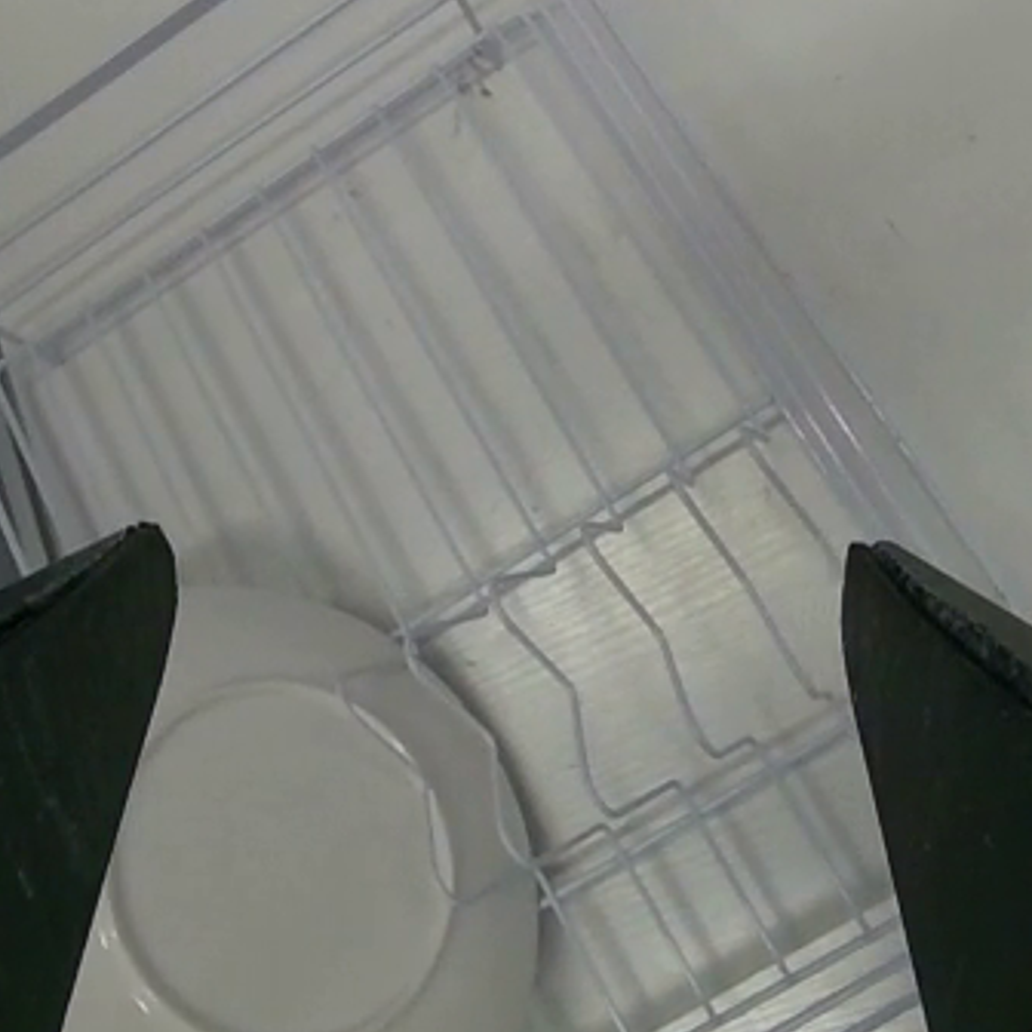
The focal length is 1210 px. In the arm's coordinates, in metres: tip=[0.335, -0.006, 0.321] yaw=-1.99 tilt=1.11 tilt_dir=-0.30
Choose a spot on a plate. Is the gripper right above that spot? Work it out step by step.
Plate: at (305, 969)
Going straight down, the gripper lands at: (741, 643)
Gap right in the image ≈ -0.115 m
Gap up in the image ≈ -0.096 m
Image right, in the arm's axes = (cos(yaw), sin(yaw)) = (cos(-1.99), sin(-1.99)) = (-0.407, -0.913)
Image up, in the arm's axes = (-sin(yaw), cos(yaw)) = (0.913, -0.407)
Move = gap right × image right + gap up × image up = -0.115 × (-0.407, -0.913) + (-0.096) × (0.913, -0.407) = (-0.041, 0.144) m
Target = tip + move = (0.335, -0.006) + (-0.041, 0.144) = (0.294, 0.138) m
Distance to move = √((-0.041)² + 0.144²) = 0.150 m
Lined up (within 0.02 m)? 0.150 ≥ 0.02, so no
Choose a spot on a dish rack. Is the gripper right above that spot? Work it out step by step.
Dish rack: at (360, 287)
Going straight down, the gripper lands at: (741, 643)
Gap right in the image ≈ -0.155 m
Gap up in the image ≈ 0.146 m
Image right, in the arm's axes = (cos(yaw), sin(yaw)) = (cos(-1.99), sin(-1.99)) = (-0.407, -0.913)
Image up, in the arm's axes = (-sin(yaw), cos(yaw)) = (0.913, -0.407)
Move = gap right × image right + gap up × image up = -0.155 × (-0.407, -0.913) + 0.146 × (0.913, -0.407) = (0.196, 0.082) m
Target = tip + move = (0.335, -0.006) + (0.196, 0.082) = (0.531, 0.076) m
Distance to move = √(0.196² + 0.082²) = 0.212 m
Lined up (within 0.02 m)? 0.212 ≥ 0.02, so no
